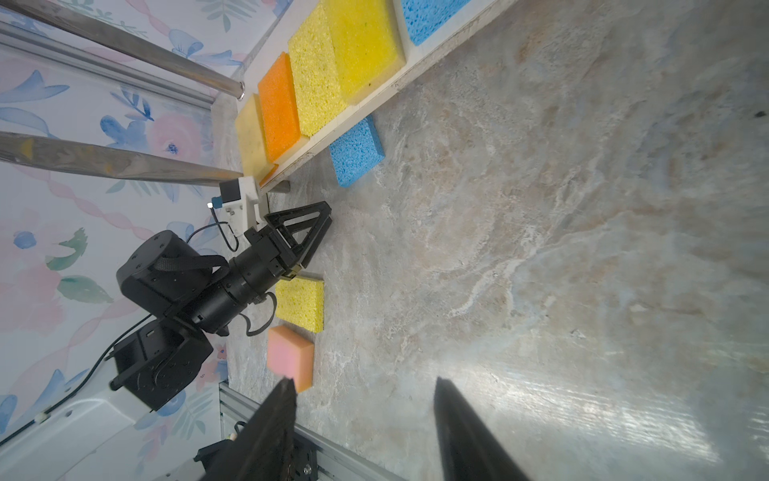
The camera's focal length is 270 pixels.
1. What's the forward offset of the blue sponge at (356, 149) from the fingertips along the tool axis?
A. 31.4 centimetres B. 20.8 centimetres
A
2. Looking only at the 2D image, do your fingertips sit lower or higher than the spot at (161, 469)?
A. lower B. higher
B
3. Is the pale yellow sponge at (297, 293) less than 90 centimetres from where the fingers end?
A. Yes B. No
A
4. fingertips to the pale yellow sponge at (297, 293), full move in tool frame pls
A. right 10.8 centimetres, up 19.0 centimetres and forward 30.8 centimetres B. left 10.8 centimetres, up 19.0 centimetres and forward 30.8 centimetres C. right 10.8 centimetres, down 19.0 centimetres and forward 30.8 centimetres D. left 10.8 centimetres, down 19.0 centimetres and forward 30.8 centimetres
D
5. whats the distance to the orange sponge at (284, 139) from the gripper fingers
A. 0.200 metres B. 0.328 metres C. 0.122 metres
B
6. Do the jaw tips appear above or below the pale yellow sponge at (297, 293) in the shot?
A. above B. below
B
